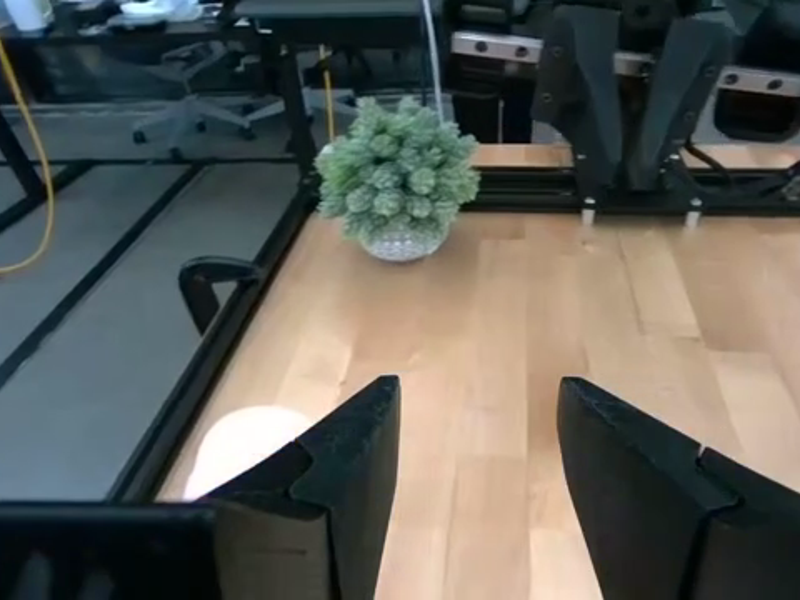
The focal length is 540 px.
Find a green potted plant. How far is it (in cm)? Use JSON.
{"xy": [395, 177], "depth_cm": 44.8}
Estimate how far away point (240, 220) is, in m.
2.337
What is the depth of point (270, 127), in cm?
309.6
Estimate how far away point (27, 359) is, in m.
1.752
